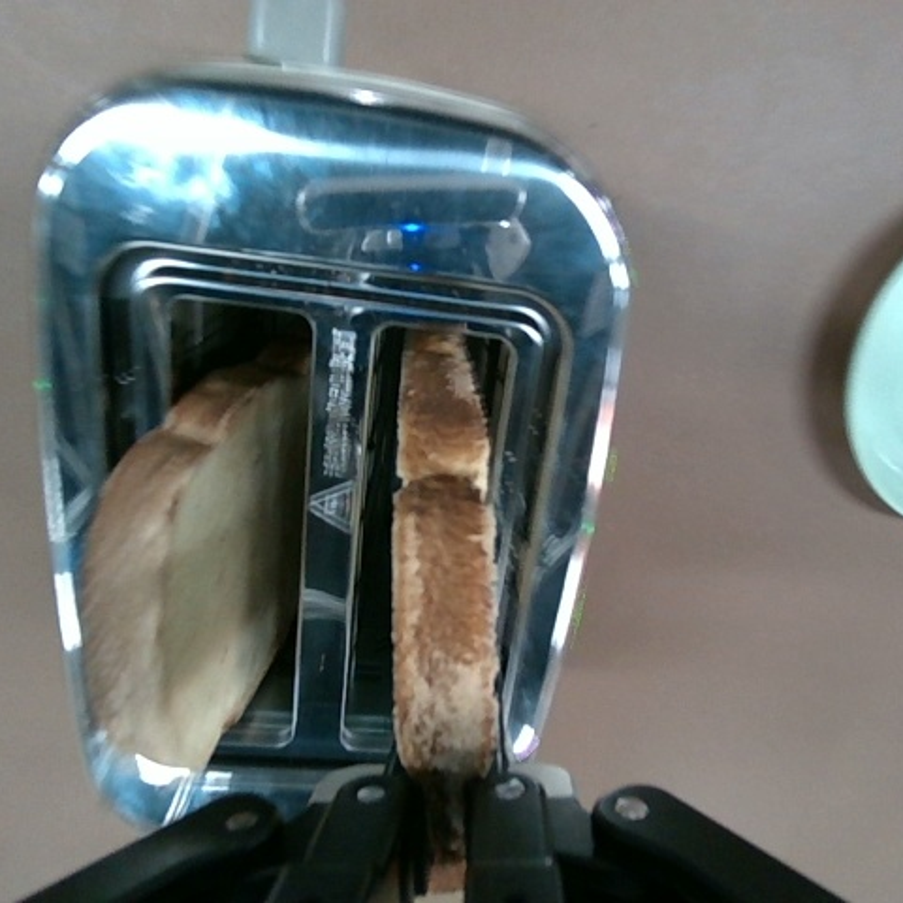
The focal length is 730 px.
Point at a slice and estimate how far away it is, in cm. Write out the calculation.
Position in the image: (192, 540)
Endpoints: (180, 766), (200, 382)
Apparent size = √((200 - 180)² + (766 - 382)²) = 385 px
Actual size ≈ 10.2 cm
Depth = focal length · actual size / apparent size = 730 · 10.2 / 385 = 19.3 cm
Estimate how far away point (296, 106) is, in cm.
16.7
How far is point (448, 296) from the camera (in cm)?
18.6
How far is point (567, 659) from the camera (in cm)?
45.7
